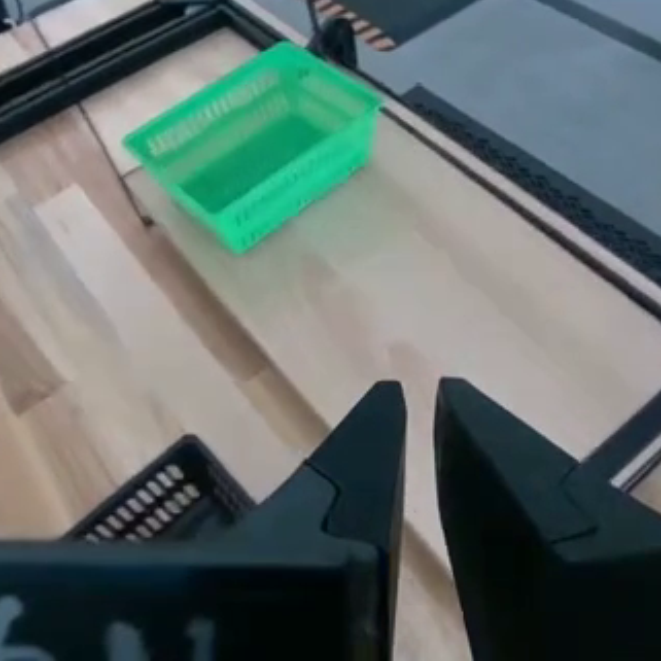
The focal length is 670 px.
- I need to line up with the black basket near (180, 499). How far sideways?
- I'd say 11.7 cm left.
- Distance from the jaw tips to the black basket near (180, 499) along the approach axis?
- 23.1 cm in the pointing direction.
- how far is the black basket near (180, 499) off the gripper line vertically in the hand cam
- Shift 19.8 cm down to line up.
